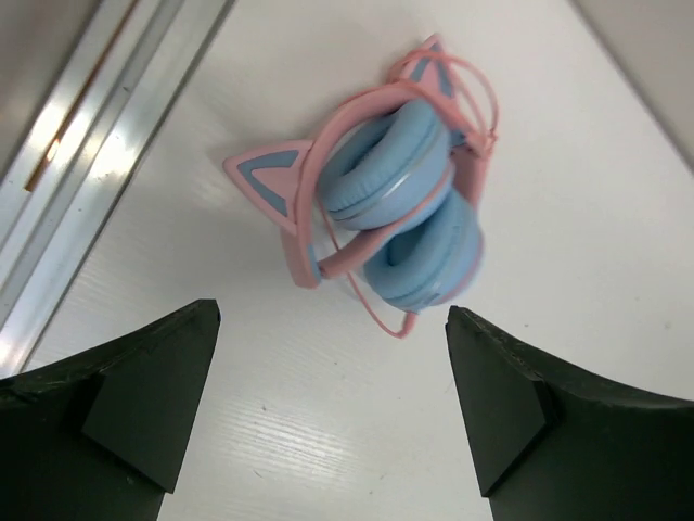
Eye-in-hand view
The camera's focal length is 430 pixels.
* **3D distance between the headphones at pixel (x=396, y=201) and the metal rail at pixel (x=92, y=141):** 17.8 cm
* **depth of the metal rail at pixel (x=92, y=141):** 24.3 cm
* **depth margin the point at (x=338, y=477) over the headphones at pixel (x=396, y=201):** 12.7 cm
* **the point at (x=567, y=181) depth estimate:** 38.9 cm
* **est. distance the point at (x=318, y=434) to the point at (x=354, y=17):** 30.8 cm
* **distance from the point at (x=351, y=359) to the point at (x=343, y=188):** 15.5 cm
